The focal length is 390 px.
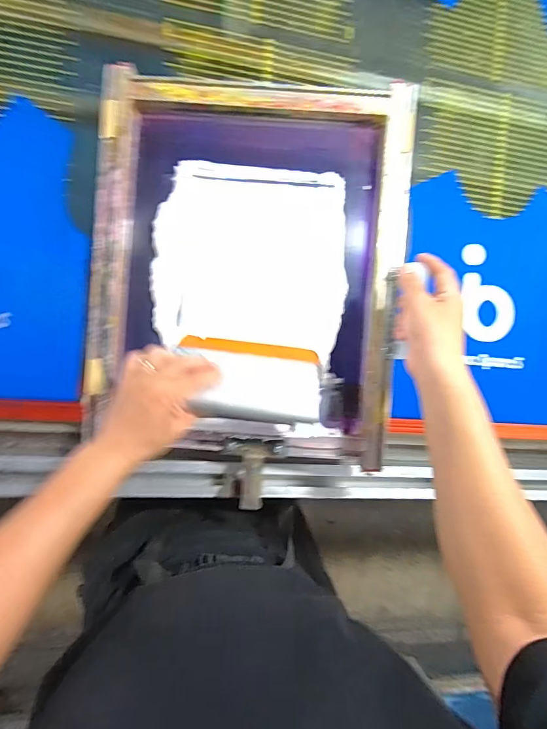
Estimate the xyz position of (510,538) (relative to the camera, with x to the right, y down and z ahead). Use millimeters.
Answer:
(201, 148, 327)

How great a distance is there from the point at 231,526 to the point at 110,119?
569mm

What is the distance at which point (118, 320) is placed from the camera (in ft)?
1.670

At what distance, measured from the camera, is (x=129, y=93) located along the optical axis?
0.500m

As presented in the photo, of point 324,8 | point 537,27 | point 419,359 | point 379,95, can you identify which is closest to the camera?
point 419,359

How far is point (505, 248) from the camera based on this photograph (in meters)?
0.628

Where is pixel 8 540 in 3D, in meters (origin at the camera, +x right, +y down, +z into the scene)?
(-0.217, 0.144, 0.317)

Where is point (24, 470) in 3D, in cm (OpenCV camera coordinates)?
(-32.7, 13.9, 50.6)

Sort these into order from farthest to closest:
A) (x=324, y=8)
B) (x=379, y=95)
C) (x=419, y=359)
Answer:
1. (x=324, y=8)
2. (x=379, y=95)
3. (x=419, y=359)

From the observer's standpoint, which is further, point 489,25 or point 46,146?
point 489,25

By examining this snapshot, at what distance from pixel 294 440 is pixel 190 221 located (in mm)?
324

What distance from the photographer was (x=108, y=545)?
52.7cm

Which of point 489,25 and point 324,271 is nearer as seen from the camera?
point 324,271

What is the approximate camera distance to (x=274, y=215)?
1.736 ft

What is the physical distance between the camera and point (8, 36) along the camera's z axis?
50.1 cm

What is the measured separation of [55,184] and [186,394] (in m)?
0.347

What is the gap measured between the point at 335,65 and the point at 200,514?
70.1cm

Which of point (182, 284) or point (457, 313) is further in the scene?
point (182, 284)

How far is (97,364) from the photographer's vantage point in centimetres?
50.4

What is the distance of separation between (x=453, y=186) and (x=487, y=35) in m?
0.252

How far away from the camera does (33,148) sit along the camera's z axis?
1.651 feet

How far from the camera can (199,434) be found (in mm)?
508

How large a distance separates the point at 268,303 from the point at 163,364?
0.582 ft
